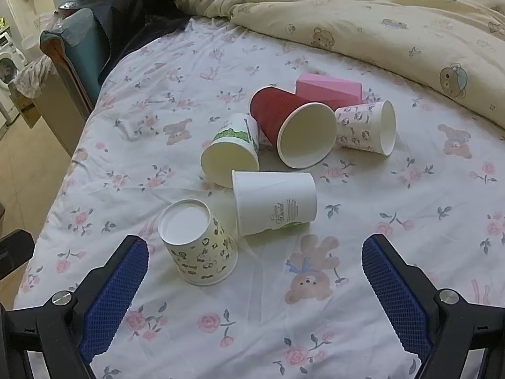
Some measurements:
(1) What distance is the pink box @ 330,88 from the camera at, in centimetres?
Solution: 40.0 centimetres.
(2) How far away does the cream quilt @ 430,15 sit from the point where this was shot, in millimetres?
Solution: 498 millimetres.
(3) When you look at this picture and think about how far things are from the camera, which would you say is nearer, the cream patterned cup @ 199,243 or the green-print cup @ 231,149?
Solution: The cream patterned cup.
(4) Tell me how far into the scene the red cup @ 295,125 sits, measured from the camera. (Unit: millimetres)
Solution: 332 millimetres.
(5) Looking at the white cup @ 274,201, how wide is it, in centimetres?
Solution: 5.7 centimetres.
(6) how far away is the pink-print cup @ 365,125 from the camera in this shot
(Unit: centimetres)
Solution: 32.8 centimetres.
